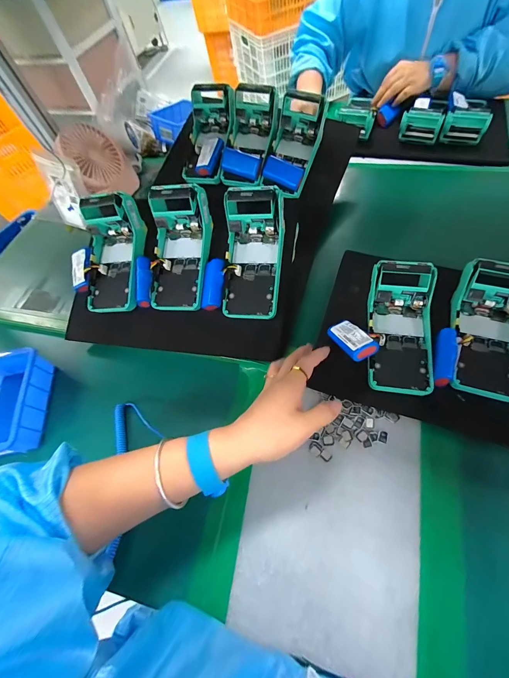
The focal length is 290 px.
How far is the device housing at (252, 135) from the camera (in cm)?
52.9
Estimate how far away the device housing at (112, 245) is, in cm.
43.0
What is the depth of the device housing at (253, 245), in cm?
39.7
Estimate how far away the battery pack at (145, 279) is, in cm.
41.5
